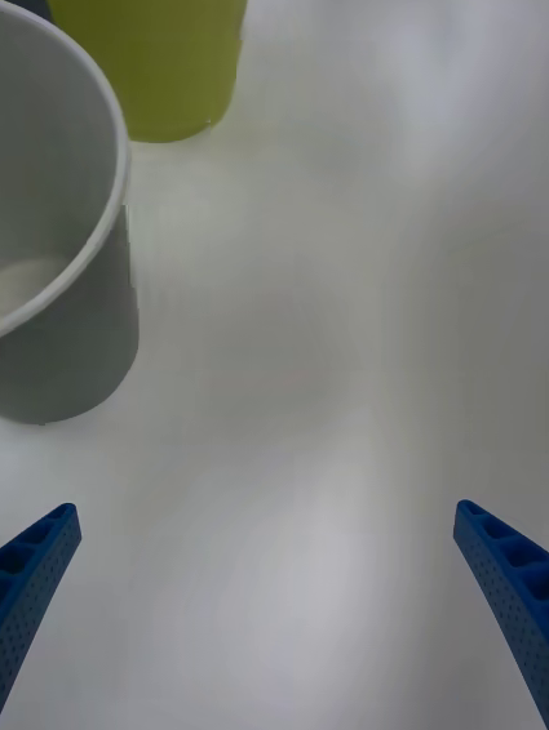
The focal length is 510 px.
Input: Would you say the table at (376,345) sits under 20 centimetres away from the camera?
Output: nope
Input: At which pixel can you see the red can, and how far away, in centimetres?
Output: not in the image
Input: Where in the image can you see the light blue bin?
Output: not visible
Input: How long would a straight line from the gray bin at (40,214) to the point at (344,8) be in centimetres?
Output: 46.3
